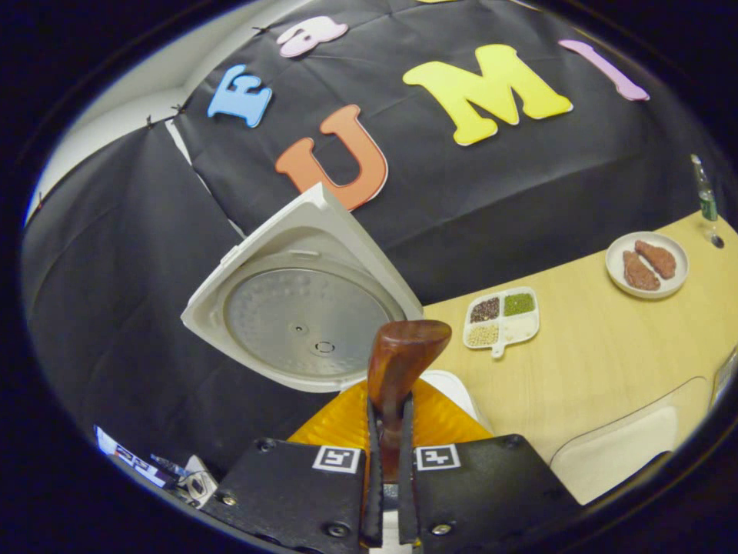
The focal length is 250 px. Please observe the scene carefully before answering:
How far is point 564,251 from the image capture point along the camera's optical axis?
490 mm

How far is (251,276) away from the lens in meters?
0.20

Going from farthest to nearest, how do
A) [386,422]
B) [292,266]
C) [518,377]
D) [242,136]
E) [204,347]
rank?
[204,347] > [242,136] > [518,377] > [292,266] > [386,422]

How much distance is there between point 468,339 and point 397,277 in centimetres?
34.8

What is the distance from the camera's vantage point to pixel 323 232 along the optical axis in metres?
0.17

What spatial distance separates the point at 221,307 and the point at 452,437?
0.23 metres

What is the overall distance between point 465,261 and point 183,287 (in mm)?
888

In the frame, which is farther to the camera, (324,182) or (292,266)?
(324,182)

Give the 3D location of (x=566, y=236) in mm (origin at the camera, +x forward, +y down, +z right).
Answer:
(471, -121, 497)

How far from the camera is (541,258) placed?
20.84 inches

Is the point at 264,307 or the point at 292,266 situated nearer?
the point at 292,266

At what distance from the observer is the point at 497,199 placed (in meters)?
0.51

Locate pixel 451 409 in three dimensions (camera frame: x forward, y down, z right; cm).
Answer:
(9.4, 7.0, 3.7)

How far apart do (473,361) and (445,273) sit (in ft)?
1.01

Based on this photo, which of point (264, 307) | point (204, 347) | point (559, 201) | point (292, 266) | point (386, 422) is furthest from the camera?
point (204, 347)

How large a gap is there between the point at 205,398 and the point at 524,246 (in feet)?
4.18

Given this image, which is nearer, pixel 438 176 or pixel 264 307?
pixel 264 307

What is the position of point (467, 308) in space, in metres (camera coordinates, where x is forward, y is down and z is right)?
(0.572, 0.087, 0.241)

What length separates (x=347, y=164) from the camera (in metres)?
0.60

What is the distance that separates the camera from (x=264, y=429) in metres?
0.82

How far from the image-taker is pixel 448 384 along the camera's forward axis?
0.23 m

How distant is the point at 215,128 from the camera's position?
0.50m

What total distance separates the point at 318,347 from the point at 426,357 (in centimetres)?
20.1
